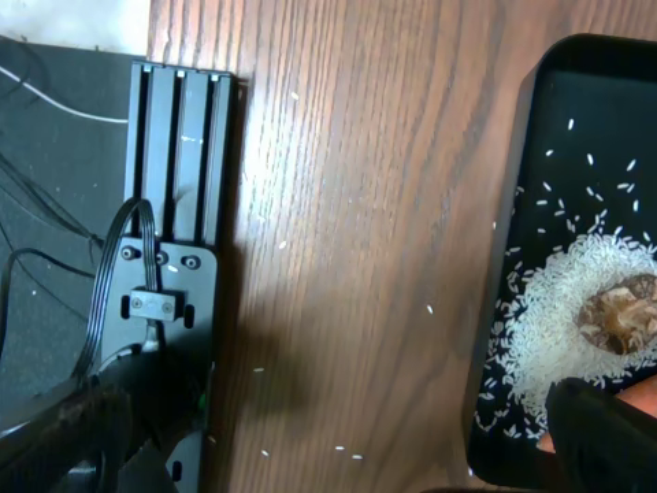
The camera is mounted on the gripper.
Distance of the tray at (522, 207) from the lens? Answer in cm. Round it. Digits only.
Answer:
28
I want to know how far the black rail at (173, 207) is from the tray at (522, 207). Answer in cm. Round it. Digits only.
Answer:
22
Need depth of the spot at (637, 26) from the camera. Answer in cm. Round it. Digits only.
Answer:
26
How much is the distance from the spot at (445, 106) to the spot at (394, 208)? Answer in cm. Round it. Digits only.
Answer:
7
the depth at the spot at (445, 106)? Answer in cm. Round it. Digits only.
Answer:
27
